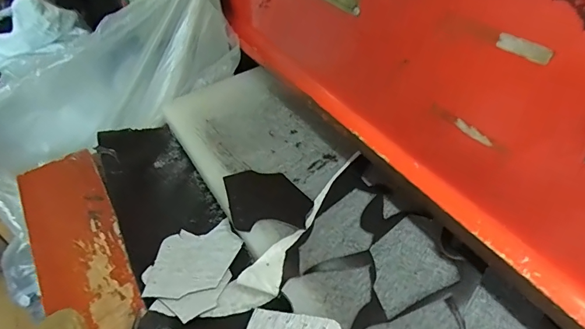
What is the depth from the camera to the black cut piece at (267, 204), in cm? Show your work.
Opposite edges: (228, 202), (313, 202)
Real span across the line of sight ≈ 11.6 cm
Span in pixels = 313 - 228 = 85 px
Focal length ≈ 410 px
Distance from the camera = focal length × real span / span in pixels = 410 × 11.6 / 85 = 56.0 cm
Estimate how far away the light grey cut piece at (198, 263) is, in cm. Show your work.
Opposite edges: (142, 275), (241, 246)
Real span across the line of sight ≈ 13.4 cm
Span in pixels = √((241 - 142)² + (275 - 246)²) = 103 px
Distance from the camera = focal length × real span / span in pixels = 410 × 13.4 / 103 = 53.3 cm
